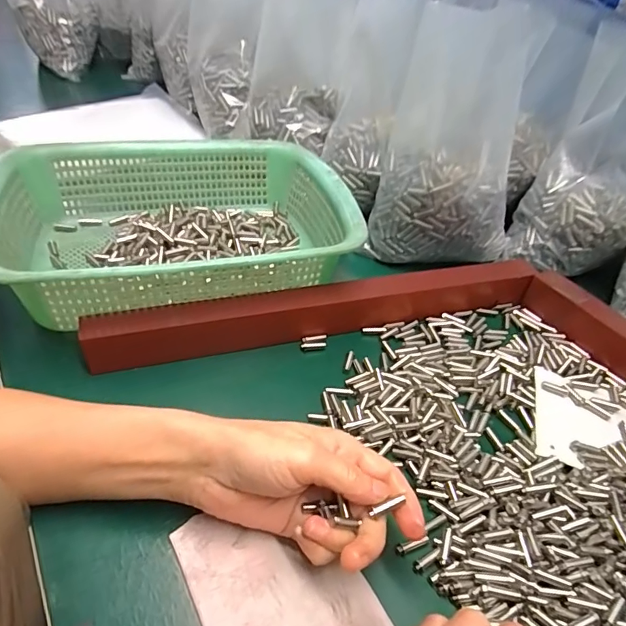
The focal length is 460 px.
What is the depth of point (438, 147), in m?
0.385
